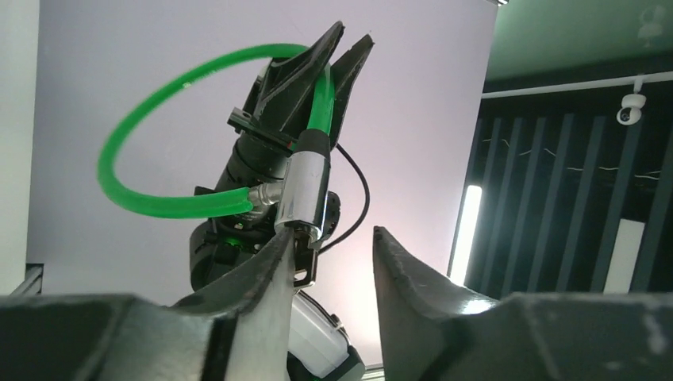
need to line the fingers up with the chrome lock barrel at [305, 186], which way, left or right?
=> It's left for the chrome lock barrel at [305, 186].
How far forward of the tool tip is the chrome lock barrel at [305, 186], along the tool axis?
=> Approx. 0.015 meters.
